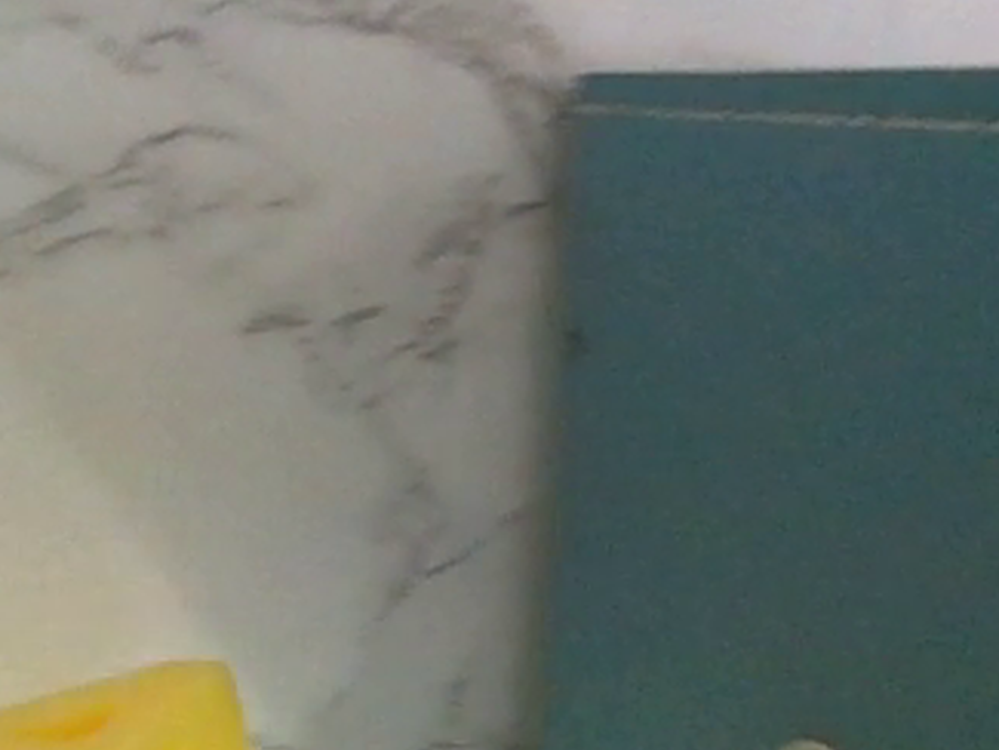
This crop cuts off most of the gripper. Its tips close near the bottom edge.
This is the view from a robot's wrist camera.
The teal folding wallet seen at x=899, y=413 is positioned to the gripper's right.
